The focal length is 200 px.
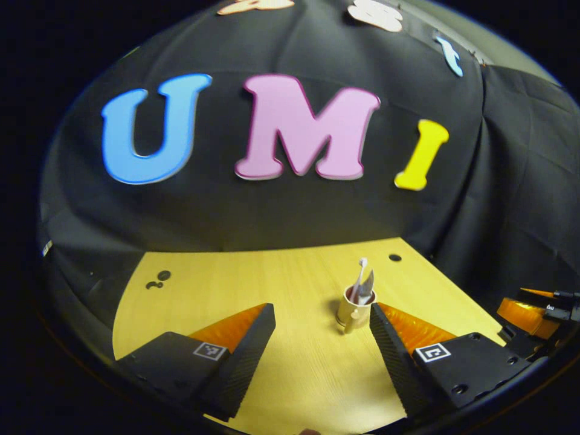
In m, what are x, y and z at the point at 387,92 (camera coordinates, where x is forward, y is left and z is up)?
(0.389, -0.254, 0.415)

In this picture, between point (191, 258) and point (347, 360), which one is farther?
point (191, 258)

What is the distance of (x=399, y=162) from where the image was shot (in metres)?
0.536

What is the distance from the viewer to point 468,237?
0.647m

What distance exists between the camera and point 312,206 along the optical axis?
1.945 feet

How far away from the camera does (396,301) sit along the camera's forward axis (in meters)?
0.490

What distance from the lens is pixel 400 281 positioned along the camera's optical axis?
56.8cm

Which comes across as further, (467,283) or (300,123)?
(467,283)

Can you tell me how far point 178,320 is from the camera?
40.6cm

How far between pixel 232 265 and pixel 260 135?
479 millimetres

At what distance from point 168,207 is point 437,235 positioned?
3.775 feet

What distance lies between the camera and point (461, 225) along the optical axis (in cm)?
64.7

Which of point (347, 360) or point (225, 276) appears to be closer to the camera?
point (347, 360)

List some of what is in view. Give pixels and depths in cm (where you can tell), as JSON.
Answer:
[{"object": "tan cup", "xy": [354, 309], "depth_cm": 35.3}, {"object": "wooden table", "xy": [228, 289], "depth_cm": 53.9}, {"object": "white toothpaste tube", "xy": [368, 282]}]

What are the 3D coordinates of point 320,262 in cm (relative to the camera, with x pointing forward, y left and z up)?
(67.3, -10.7, -18.5)

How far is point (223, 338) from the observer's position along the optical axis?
0.292 feet

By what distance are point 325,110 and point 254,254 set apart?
1.926 ft

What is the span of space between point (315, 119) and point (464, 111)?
64.7 cm
